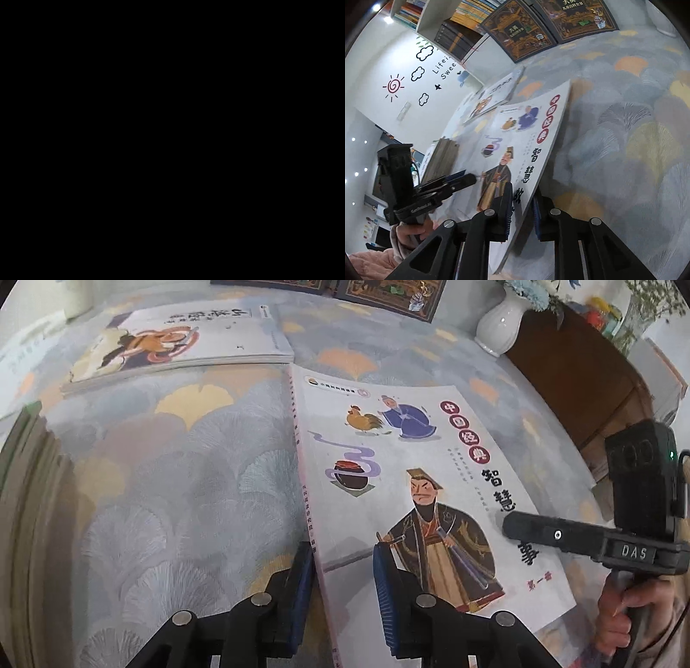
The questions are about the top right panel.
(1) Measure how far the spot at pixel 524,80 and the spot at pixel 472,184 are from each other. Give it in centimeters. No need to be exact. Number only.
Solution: 25
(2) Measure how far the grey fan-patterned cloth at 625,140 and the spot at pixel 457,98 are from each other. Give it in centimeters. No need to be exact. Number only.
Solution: 192
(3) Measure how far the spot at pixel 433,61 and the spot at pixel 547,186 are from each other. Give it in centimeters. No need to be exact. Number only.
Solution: 215
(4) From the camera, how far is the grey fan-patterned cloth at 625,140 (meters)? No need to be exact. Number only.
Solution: 0.09
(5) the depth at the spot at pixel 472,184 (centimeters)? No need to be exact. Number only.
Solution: 19
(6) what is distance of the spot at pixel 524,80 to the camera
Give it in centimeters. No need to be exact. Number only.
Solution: 28
